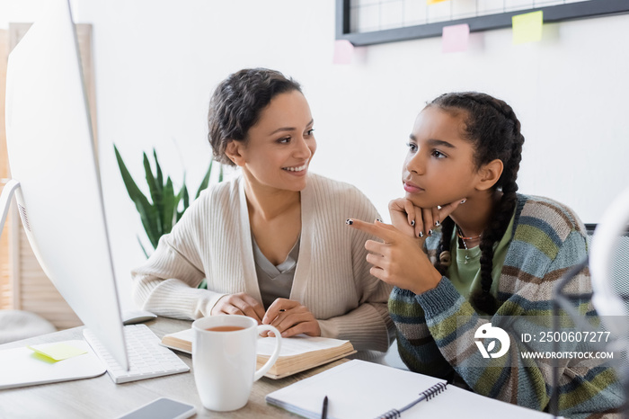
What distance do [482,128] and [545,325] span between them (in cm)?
42

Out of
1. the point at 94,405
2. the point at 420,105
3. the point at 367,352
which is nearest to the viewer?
the point at 94,405

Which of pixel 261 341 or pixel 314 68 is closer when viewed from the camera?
pixel 261 341

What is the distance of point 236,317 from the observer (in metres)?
0.78

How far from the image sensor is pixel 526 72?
5.34 ft

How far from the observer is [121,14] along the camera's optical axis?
9.39ft

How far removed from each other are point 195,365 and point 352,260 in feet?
2.17

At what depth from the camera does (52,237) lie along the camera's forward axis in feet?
2.42

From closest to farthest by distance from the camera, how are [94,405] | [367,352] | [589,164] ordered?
[94,405] < [367,352] < [589,164]

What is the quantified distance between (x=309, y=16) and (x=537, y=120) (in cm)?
102

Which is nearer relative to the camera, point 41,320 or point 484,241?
point 484,241

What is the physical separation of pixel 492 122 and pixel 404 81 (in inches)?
32.3

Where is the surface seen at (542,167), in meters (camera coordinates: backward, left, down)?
(-1.64, -0.72, -0.13)

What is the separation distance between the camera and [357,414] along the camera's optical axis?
69cm

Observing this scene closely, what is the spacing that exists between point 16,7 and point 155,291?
2.31 metres

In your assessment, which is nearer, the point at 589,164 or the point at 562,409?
the point at 562,409

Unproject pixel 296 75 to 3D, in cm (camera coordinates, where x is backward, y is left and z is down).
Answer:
(-219, 7, -57)

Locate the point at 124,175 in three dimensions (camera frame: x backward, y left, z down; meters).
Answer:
(-2.25, 0.83, -0.15)

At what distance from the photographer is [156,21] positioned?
2.74 meters

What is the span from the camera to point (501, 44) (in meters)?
1.66

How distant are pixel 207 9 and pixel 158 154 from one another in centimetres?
82

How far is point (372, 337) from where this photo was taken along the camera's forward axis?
3.96ft

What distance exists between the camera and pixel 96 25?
2.96 metres
